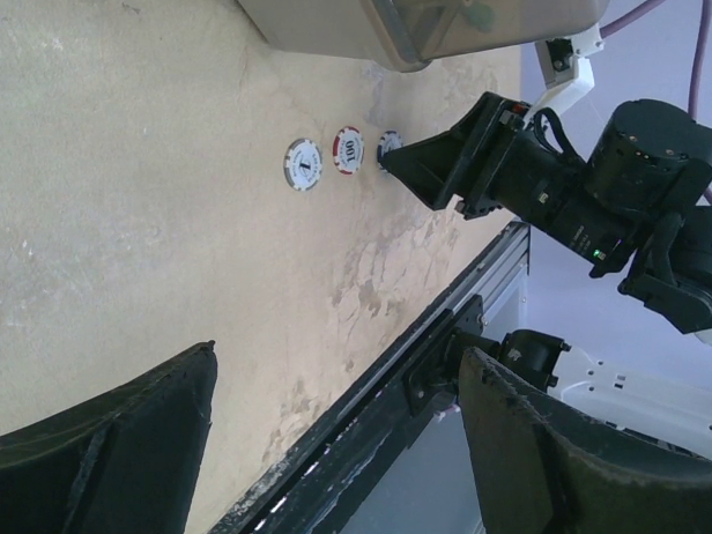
Comparing the point at (427, 382) and the point at (332, 428), the smaller distance from the camera belongs to the point at (332, 428).
The camera sees the point at (635, 249) at a depth of 35.7 centimetres.
Weighing the point at (253, 80) against the point at (349, 91) for camera distance, the nearer is the point at (253, 80).
The point at (658, 414) has a depth from the camera of 48.3 centimetres.
The point at (47, 187) sits 24.9 centimetres from the camera.
A string stretched from the point at (332, 428) to the point at (47, 187) would measure 34.1 centimetres.
